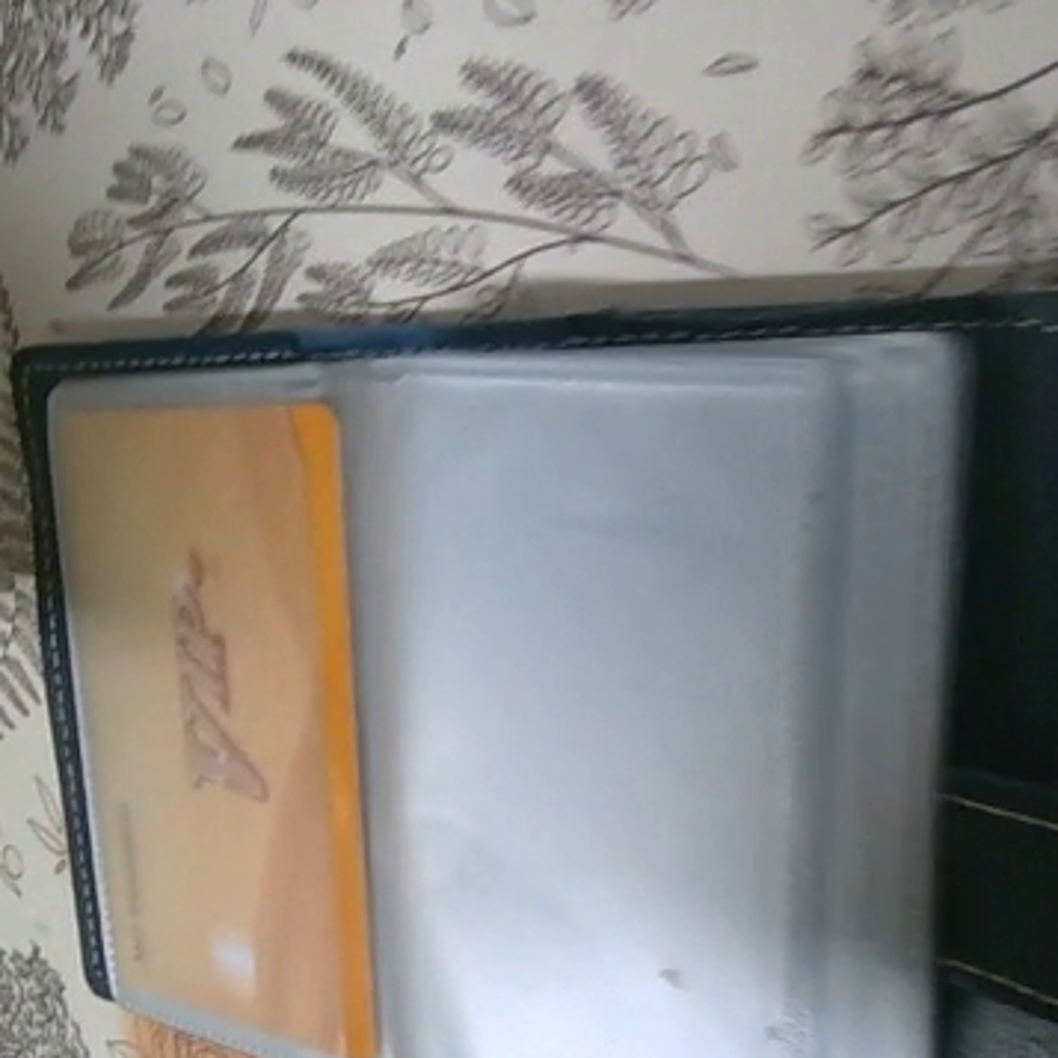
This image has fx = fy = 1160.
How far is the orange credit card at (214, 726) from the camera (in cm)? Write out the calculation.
Actual size ≈ 9.0 cm
Opposite edges: (195, 406), (234, 1041)
Apparent size = √((234 - 195)² + (1041 - 406)²) = 636 px
Depth = focal length × actual size / apparent size = 1160 × 9.0 / 636 = 16.4 cm
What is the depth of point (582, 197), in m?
0.125
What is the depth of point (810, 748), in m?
0.114
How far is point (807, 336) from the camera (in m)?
0.111
